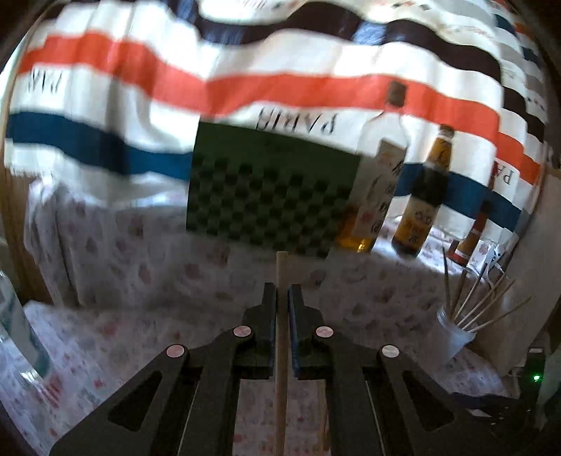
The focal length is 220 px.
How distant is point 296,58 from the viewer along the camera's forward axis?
21.7cm

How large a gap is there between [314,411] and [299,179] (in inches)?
10.80

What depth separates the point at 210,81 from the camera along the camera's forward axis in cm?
24.4

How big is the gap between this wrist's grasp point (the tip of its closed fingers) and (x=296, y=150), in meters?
0.14

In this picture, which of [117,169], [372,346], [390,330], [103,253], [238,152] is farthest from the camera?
[390,330]

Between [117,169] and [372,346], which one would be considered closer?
[117,169]

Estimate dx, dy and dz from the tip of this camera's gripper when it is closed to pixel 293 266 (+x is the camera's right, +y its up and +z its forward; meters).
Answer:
(0.019, -0.007, 0.150)

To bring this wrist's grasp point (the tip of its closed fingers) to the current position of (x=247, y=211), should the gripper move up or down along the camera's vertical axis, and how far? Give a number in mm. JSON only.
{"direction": "up", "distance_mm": 59}

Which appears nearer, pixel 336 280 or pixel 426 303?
pixel 336 280

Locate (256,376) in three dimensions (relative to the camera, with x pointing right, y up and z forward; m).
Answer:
(-0.008, -0.053, 0.067)

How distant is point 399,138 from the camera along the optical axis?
235 mm

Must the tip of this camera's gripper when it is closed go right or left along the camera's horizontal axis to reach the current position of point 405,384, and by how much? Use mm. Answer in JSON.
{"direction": "right", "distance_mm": 41}

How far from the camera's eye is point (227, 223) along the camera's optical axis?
23.7cm

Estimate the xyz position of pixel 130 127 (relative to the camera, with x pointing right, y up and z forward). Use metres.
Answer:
(-0.198, 0.142, 0.211)

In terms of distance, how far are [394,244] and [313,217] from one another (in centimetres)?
21.3

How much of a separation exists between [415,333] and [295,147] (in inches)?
17.02

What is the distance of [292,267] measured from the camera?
0.28 metres

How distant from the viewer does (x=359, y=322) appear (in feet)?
1.11

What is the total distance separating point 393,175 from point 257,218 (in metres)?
0.19

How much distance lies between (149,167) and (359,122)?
1.024ft

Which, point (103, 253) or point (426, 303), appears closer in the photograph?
point (103, 253)

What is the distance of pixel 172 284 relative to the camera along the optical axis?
287 mm

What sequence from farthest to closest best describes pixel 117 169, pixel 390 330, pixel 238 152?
pixel 390 330
pixel 117 169
pixel 238 152

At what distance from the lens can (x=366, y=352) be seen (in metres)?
0.07

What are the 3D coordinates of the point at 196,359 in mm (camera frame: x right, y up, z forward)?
(-30, -46, 65)

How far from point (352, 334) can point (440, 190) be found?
292 millimetres

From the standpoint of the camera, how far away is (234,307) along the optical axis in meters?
0.31
